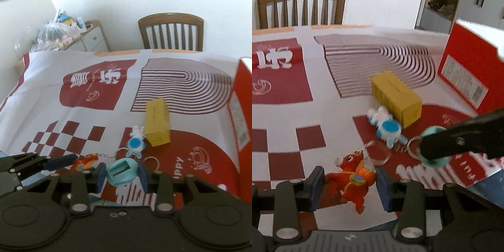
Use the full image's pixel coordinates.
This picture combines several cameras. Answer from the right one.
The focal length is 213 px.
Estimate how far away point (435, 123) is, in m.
0.257
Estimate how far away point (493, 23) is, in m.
1.678
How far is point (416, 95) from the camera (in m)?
0.239
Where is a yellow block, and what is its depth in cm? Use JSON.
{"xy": [396, 99], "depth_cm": 24.0}
